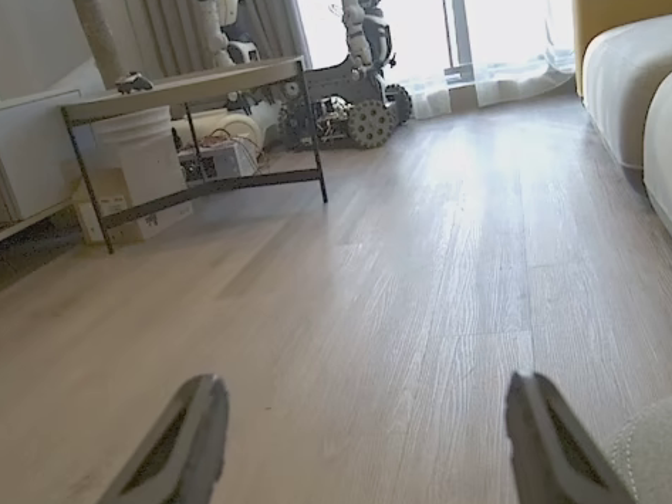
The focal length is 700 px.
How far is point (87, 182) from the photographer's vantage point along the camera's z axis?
6.967ft

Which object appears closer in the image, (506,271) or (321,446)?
(321,446)

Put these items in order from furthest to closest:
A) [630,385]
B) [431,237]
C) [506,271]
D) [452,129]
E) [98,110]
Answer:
[452,129], [98,110], [431,237], [506,271], [630,385]

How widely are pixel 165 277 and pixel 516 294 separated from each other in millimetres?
965

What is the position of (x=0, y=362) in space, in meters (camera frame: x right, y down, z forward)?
(-0.725, 0.242, 1.537)

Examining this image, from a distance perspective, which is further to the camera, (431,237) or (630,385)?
(431,237)

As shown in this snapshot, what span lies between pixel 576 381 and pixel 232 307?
31.82 inches

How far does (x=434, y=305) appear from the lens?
4.337 feet

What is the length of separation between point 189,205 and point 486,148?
1075mm

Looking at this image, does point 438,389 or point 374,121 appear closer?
point 438,389

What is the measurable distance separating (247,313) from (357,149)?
1.685 meters

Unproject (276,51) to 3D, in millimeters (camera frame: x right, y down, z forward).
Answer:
(-290, -976, 3504)

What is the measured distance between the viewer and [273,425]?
3.443 feet

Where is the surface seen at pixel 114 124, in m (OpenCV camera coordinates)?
(-0.668, -0.383, 2.166)

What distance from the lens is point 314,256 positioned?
1765 mm

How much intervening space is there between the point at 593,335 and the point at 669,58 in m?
0.698

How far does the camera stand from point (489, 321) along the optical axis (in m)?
1.214

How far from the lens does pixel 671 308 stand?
1.123 m

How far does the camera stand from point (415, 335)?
4.010 feet

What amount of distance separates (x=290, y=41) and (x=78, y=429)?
2.659 meters

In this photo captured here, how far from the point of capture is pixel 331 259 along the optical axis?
1.718 m

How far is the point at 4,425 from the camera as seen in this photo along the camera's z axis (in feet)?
4.084

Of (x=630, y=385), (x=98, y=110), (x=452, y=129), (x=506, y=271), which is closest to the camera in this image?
(x=630, y=385)
